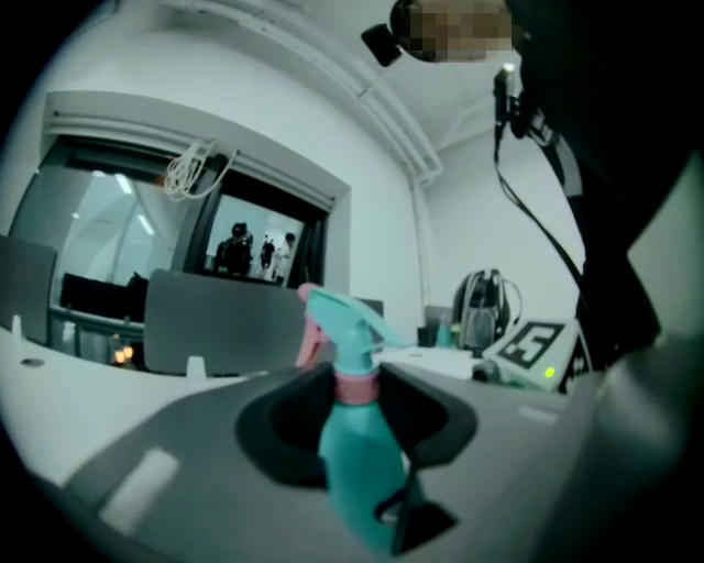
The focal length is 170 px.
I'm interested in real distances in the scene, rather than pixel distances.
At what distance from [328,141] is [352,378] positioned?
134.6 centimetres

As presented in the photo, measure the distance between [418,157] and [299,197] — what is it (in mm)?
1615

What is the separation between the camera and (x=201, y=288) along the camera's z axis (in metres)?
0.312

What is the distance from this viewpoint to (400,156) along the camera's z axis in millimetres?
1745

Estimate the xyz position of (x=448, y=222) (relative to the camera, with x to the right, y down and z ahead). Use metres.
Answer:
(1.143, -0.718, 1.786)

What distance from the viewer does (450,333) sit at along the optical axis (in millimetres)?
815

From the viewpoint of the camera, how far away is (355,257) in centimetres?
94.0

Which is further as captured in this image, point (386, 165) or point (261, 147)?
point (386, 165)

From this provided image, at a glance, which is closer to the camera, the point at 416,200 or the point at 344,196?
the point at 344,196

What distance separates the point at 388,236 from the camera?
1.277 m

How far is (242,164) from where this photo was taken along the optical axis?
27.06 inches

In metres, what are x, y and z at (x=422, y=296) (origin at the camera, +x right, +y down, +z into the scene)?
(0.707, 0.149, 1.617)

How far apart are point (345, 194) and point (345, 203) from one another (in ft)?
0.294

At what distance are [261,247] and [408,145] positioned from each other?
6.110 ft

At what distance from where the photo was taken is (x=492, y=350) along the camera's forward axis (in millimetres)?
127

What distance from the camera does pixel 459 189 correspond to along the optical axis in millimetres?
1705

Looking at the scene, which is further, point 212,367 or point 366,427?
point 212,367

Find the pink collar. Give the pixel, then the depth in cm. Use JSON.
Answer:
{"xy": [355, 385], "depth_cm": 9.1}
